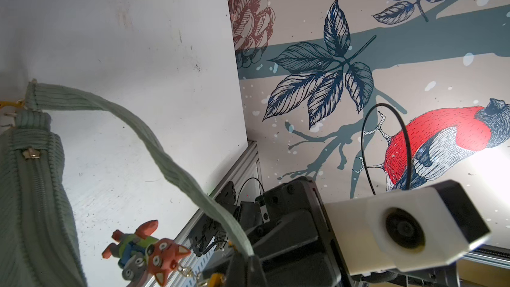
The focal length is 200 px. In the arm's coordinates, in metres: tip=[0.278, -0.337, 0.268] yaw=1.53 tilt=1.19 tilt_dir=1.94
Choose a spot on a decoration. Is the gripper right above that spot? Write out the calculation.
Decoration: pixel (145, 253)
Where the gripper would land: (7, 193)
Gap right in the picture: about 0.007 m
Gap up in the picture: about -0.017 m
Picture right, in the arm's axes = (cos(yaw), sin(yaw)) = (cos(1.53), sin(1.53)) = (0.041, 0.999)
Picture up, in the arm's axes = (-sin(yaw), cos(yaw)) = (-0.999, 0.041)
Move = gap right * picture right + gap up * picture up = 0.007 * (0.041, 0.999) + (-0.017) * (-0.999, 0.041) = (0.017, 0.006) m
Goal = tip + move = (0.278, -0.337) + (0.017, 0.006) = (0.295, -0.331) m
Length of the move = sqrt(0.017^2 + 0.006^2) = 0.018 m
Lined up (within 0.02 m)? 0.018 < 0.02, so yes
